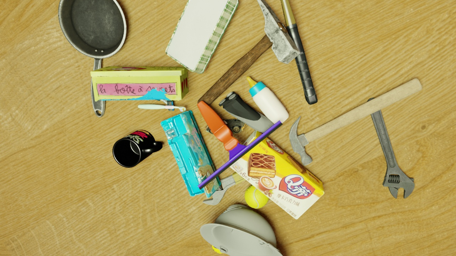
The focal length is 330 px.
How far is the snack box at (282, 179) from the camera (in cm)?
84.5
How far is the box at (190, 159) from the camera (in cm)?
86.2
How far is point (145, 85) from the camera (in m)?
0.790
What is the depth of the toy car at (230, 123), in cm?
87.2
